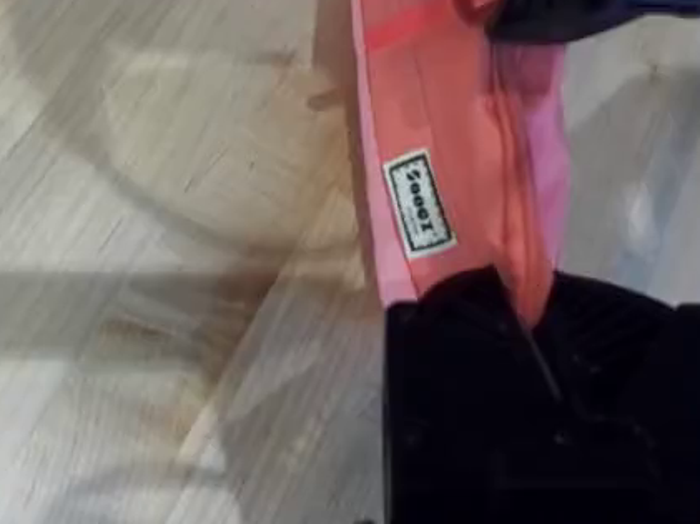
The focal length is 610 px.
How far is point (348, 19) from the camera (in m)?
0.271
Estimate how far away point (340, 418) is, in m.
0.237
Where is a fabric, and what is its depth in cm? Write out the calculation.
Pixel: (453, 175)
Edges: (360, 130), (563, 120)
Apparent size = √((563 − 360)² + (130 − 120)²) = 203 px
Real size ≈ 6.7 cm
Distance = focal length × real size ÷ apparent size = 610 × 6.7 ÷ 203 = 20.1 cm
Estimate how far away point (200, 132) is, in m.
0.241
